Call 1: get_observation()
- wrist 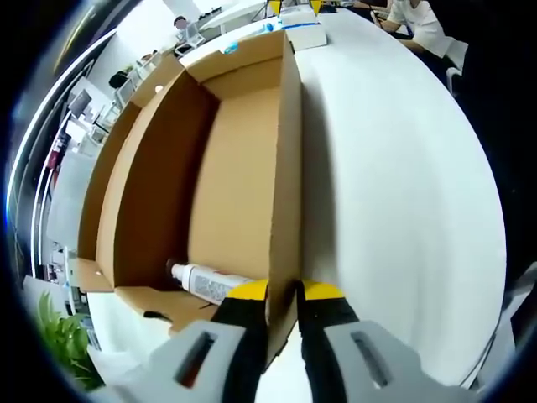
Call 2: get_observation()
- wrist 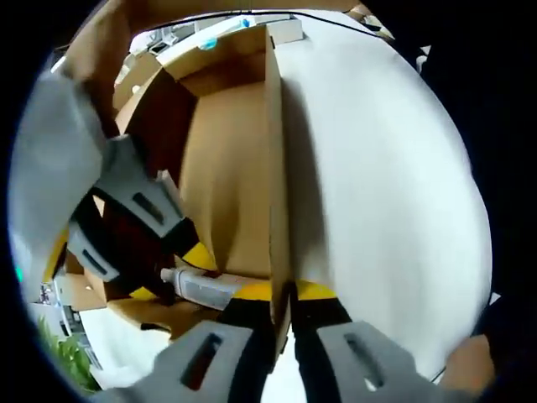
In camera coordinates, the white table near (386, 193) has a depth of 5.9 inches.
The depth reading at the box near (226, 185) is 7.2 inches.
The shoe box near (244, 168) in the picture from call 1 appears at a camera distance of 7.9 inches.
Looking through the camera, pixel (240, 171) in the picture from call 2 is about 7.2 inches away.
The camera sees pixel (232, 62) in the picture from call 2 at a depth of 6.7 inches.
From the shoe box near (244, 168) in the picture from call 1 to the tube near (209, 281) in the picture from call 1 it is 5.0 inches.
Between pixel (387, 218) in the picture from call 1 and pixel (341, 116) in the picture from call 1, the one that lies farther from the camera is pixel (341, 116) in the picture from call 1.
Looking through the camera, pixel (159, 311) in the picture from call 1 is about 3.5 inches away.
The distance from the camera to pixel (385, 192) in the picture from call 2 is 5.9 inches.
